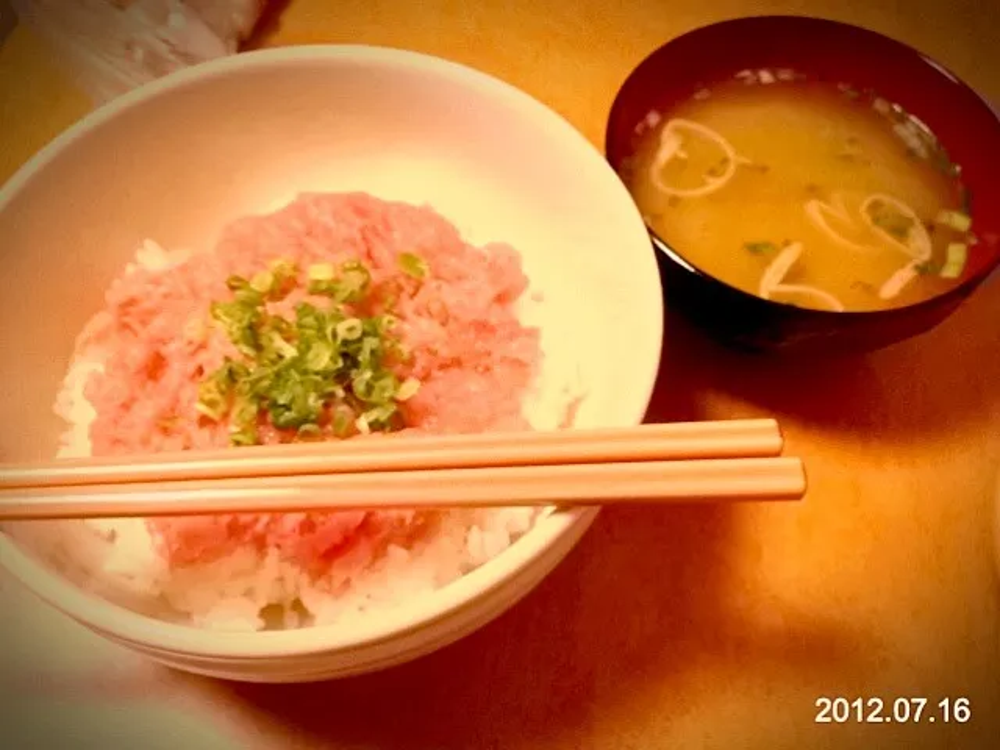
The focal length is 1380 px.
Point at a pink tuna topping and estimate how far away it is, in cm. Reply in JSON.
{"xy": [191, 347], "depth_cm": 34.4}
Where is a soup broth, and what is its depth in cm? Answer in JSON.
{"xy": [803, 196], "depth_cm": 40.0}
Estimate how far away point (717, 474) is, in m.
0.282
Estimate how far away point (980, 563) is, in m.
0.342
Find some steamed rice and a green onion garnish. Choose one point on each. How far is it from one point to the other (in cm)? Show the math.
Steamed rice: at (338, 550), depth ≈ 31.5 cm
Green onion garnish: at (303, 358), depth ≈ 33.3 cm
Difference in the image plane ≈ 4.5 cm
Depth difference = 33.3 − 31.5 = 1.8 cm
Straight-line distance = √(difference in the image plane² + depth difference²) = √(4.5² + 1.8²) = 4.8 cm
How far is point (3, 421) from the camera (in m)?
0.334
